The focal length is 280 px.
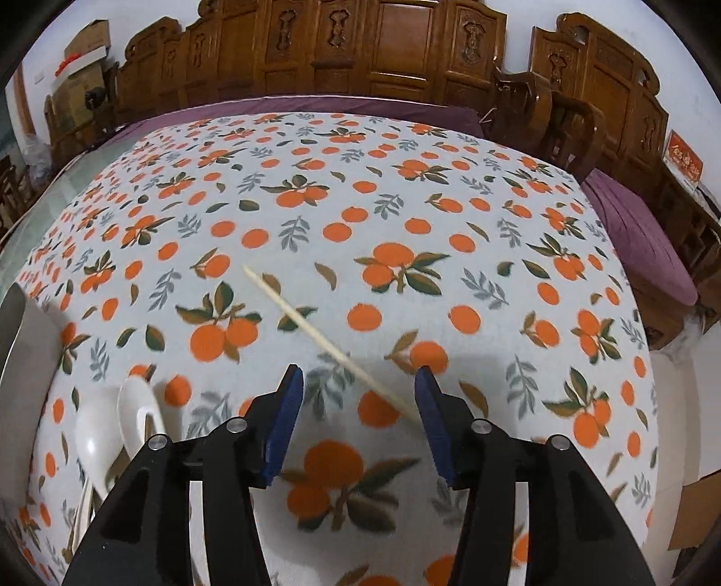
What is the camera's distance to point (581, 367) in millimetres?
141

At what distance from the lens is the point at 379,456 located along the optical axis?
117 millimetres

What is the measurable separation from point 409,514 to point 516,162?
40.6 centimetres

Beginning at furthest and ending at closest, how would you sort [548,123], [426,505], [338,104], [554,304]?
[338,104]
[548,123]
[554,304]
[426,505]

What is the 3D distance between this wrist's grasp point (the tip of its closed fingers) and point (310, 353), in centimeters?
3.4

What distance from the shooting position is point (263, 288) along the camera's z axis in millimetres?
170

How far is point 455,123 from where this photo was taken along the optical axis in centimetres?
65.1

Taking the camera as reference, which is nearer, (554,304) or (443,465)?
(443,465)

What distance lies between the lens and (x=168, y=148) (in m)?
0.328

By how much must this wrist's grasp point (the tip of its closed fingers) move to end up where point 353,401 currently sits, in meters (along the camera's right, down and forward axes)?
(-0.004, 0.012, 0.003)

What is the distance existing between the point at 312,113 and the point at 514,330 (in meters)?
0.422

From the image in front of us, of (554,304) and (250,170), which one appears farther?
(250,170)

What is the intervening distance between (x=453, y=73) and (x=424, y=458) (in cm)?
106.2

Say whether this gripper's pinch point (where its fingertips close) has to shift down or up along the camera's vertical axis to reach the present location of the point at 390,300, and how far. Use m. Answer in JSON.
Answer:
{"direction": "up", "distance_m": 0.039}

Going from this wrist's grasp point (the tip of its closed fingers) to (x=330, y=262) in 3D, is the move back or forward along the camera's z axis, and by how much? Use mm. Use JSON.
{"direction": "forward", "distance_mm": 53}

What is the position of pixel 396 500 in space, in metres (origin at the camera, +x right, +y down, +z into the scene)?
(0.018, 0.091, 0.105)

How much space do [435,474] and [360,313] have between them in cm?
9.8

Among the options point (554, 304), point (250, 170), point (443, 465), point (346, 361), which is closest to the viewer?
point (443, 465)

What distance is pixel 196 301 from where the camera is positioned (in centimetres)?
16.2

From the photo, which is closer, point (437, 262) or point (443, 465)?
point (443, 465)

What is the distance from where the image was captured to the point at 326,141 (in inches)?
11.60

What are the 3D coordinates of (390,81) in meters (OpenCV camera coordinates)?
(0.111, -0.780, 0.739)

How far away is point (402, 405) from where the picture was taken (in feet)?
0.432

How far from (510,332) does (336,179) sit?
0.199 meters

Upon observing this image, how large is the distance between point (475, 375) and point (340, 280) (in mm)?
99

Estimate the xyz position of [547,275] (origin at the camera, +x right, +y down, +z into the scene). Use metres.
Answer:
(0.152, -0.023, 0.186)

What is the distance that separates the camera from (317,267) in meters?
0.180
